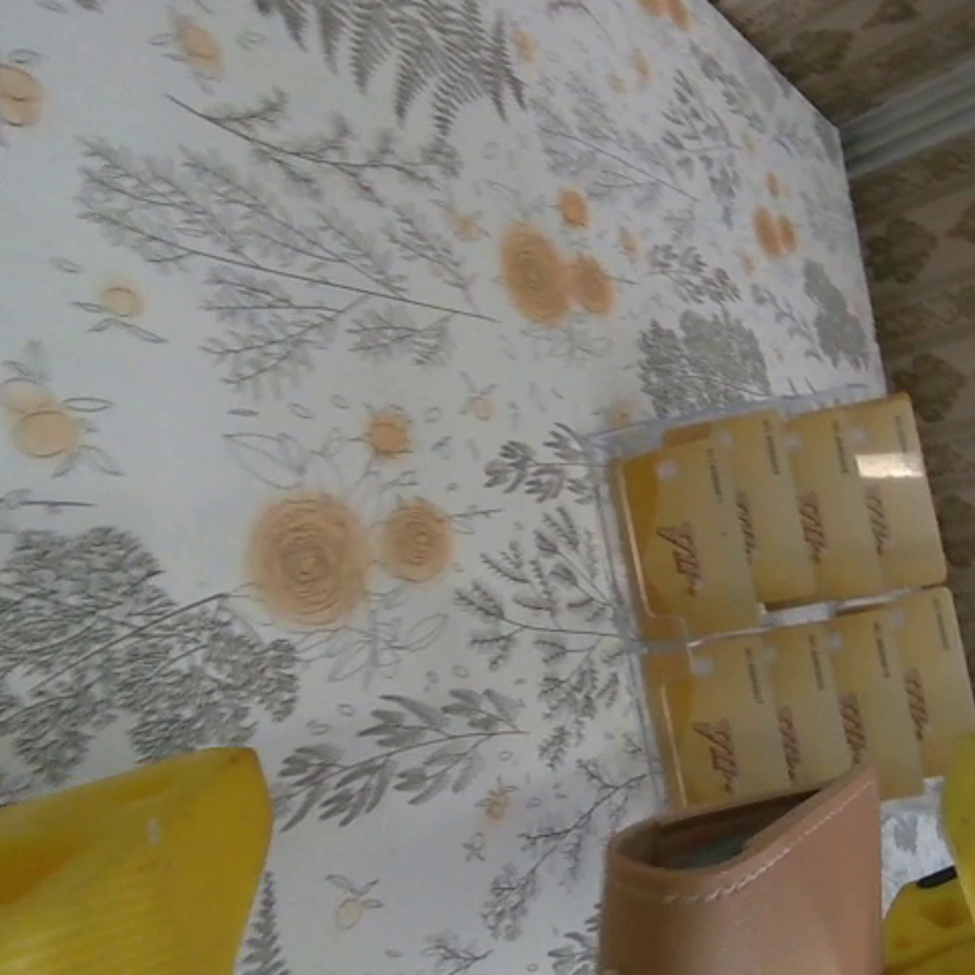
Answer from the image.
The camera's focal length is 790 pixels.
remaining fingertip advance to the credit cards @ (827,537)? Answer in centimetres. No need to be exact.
24 centimetres
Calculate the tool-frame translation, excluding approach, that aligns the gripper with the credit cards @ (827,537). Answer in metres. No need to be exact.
Right: 0.11 metres; down: 0.10 metres
